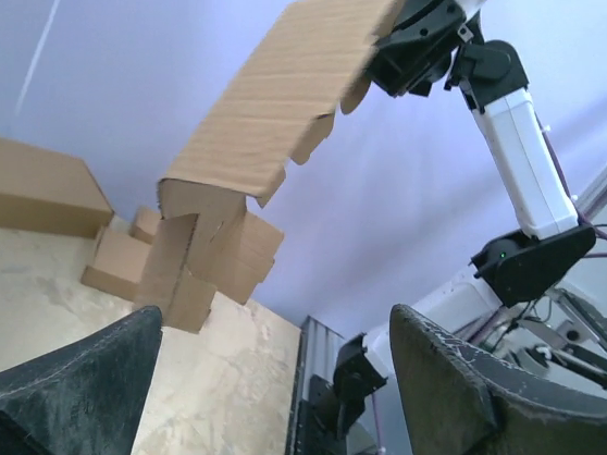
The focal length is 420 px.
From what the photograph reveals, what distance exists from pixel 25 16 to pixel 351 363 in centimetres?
81.1

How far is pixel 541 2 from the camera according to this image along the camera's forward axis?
0.724 meters

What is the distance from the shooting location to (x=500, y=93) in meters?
0.488

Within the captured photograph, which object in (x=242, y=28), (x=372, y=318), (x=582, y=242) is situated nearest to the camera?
(x=582, y=242)

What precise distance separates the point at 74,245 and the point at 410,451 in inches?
26.63

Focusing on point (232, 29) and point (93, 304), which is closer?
point (93, 304)

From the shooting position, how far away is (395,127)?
2.685 feet

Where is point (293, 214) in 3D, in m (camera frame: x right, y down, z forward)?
(-0.021, -0.025, 0.882)

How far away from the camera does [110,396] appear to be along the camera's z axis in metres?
0.104

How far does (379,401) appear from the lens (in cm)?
82.0

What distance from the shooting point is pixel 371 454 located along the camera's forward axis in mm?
655

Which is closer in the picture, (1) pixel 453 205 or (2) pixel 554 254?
(2) pixel 554 254

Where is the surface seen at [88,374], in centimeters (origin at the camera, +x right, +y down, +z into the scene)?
(-4.9, 3.3, 9.3)

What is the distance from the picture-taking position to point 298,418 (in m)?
0.632

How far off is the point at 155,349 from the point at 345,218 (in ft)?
2.467

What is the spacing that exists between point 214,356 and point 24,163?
44.3 cm

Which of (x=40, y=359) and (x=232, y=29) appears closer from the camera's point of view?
(x=40, y=359)

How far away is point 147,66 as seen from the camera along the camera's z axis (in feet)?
2.685

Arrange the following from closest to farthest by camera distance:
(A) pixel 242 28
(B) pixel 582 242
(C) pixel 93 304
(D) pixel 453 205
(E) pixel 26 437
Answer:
(E) pixel 26 437
(B) pixel 582 242
(C) pixel 93 304
(A) pixel 242 28
(D) pixel 453 205

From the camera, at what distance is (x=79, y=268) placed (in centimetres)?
64.7

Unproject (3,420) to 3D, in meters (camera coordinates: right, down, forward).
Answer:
(-0.048, 0.031, 0.065)

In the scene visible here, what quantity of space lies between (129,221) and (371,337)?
0.584 metres

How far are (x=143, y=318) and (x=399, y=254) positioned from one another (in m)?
0.802
